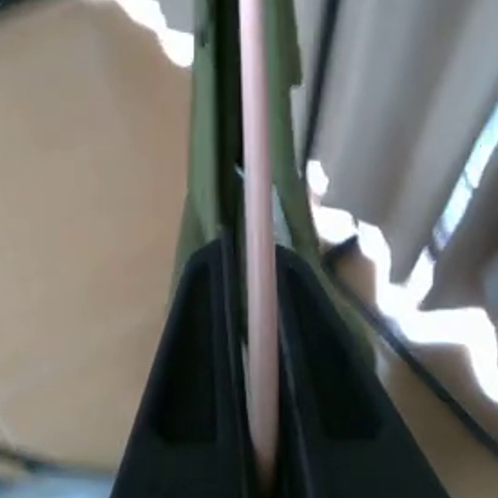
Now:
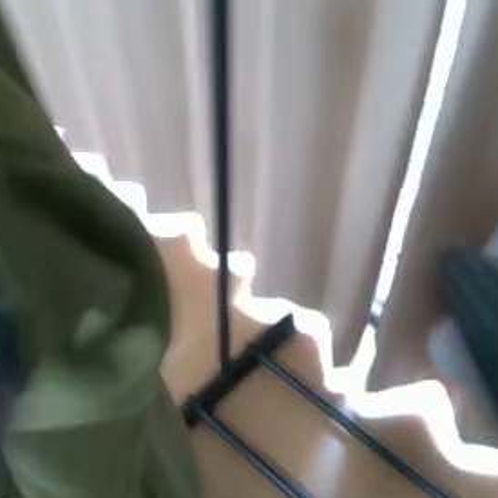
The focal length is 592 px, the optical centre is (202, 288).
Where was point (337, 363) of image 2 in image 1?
[394, 280]
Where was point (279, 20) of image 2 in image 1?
out of view
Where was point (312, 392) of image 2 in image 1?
[365, 308]
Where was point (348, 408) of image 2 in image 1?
[398, 330]
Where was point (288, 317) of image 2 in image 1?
[353, 239]
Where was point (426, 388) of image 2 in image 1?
[474, 314]
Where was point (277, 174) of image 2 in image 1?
[365, 94]
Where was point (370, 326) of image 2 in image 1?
[428, 253]
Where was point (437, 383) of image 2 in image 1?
[488, 317]
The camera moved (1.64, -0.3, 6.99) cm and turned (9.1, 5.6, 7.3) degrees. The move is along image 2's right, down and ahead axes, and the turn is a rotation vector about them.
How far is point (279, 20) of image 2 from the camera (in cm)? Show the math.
In image 1: out of view, so can't triangulate
Depth by eye ≈ 76.9 cm
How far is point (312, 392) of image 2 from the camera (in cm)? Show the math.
In image 1: (365, 308)
Lens distortion: small
Without the rotation = (365, 308) rotated by (-9.1, -5.6, -7.3) degrees = (313, 384)
Shift in y = 384 - 392 = -8 px, too small to triangulate
Depth by eye ≈ 114.1 cm
